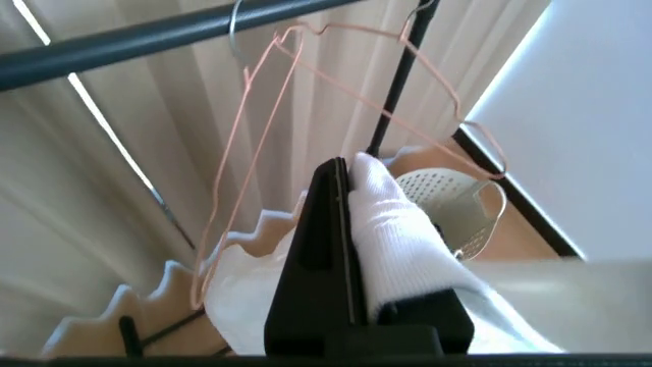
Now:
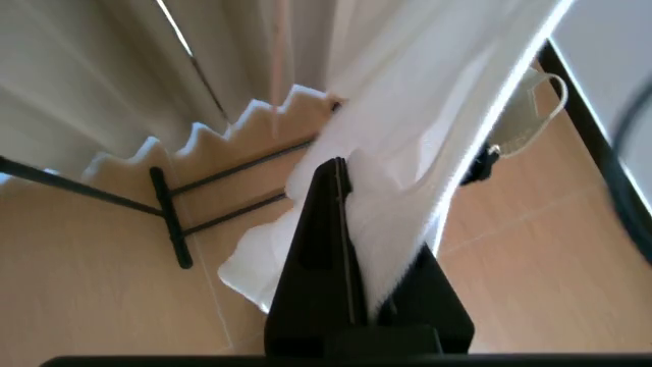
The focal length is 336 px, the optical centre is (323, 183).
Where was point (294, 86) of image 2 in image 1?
[263, 211]
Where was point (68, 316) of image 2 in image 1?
out of view
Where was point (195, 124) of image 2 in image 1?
[167, 263]
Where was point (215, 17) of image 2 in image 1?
[185, 173]
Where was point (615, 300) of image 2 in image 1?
out of view
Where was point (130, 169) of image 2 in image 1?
[99, 326]
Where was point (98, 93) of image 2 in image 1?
[69, 255]
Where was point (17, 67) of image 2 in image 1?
out of view
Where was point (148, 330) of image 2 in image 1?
out of view
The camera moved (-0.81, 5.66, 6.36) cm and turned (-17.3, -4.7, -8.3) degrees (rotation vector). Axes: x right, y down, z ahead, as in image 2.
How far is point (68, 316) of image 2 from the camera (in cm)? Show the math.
Match in image 1: out of view, so can't triangulate
Depth ~ 115.5 cm
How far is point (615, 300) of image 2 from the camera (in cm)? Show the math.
Match in image 1: out of view, so can't triangulate
Depth ~ 129.5 cm
